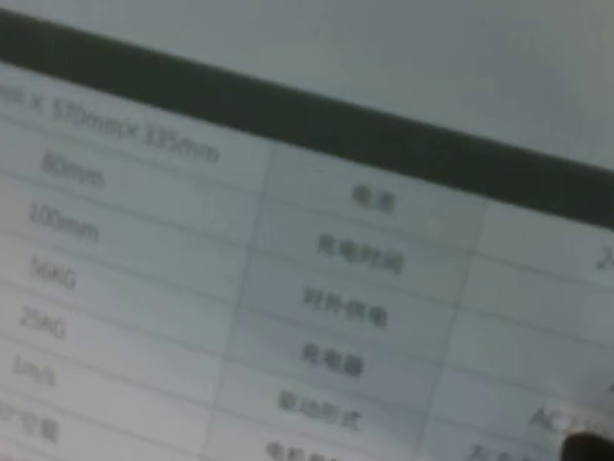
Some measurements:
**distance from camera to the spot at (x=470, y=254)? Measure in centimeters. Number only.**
12.2

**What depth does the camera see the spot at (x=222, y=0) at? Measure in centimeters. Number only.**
12.6

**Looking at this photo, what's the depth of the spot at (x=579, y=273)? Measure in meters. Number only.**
0.119

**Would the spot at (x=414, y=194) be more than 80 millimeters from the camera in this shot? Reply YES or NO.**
YES.

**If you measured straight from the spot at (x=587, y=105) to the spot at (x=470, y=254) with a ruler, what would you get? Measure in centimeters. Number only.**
2.5

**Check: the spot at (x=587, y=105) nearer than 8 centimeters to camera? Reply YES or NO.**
NO.

